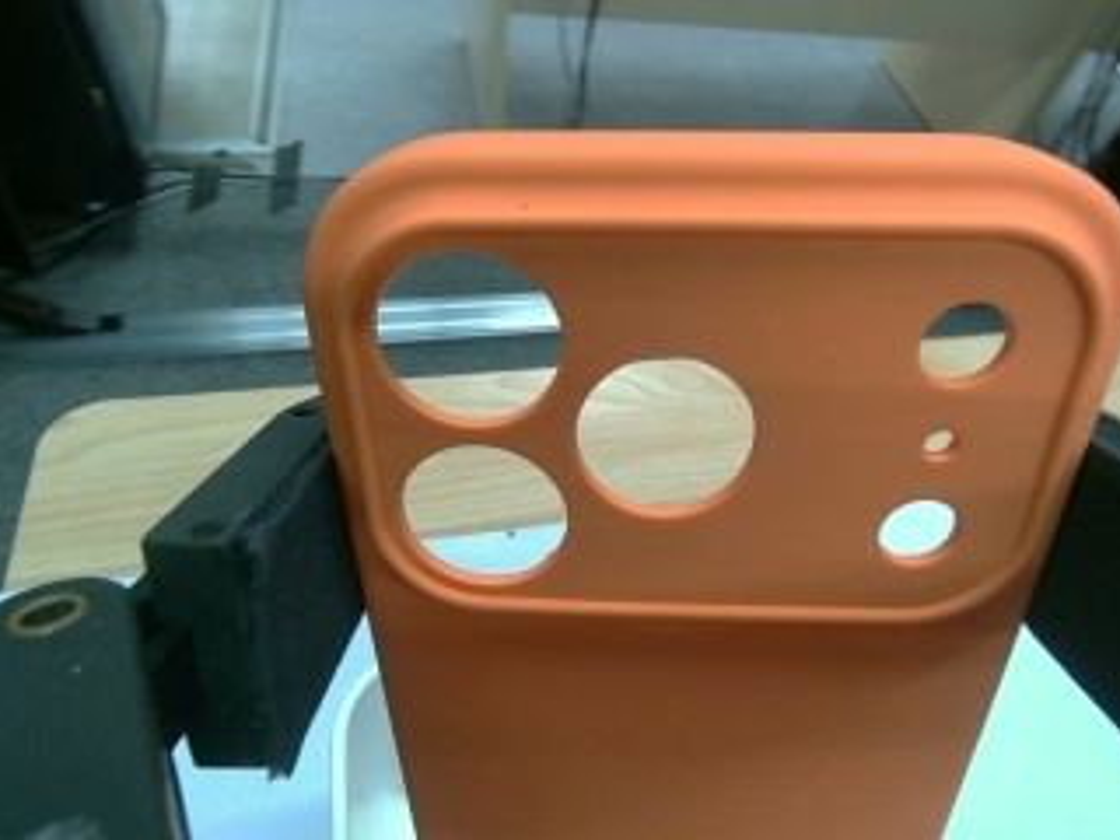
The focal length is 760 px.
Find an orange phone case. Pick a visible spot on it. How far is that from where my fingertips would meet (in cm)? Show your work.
Where the fingertips would meet: pixel (666, 433), depth ≈ 11.2 cm
Orange phone case: pixel (733, 579), depth ≈ 8.3 cm
Forward = object depth - fingertip depth = 8.3 - 11.2 = -2.9 cm
Right of the fingertips ≈ 0.5 cm
Down from the fingertips ≈ 1.5 cm
Total distance = sqrt(forward^2 + right^2 + down^2) = sqrt((-2.9)^2 + 0.5^2 + 1.5^2) = 3.3 cm
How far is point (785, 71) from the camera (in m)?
1.869
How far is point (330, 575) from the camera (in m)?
0.081
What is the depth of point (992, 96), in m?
1.662
